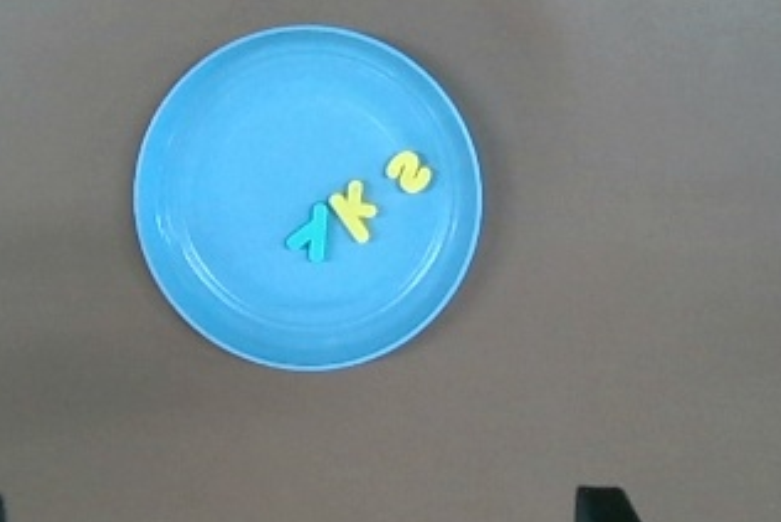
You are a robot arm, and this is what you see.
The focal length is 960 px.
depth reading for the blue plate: 56 cm
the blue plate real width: 20 cm
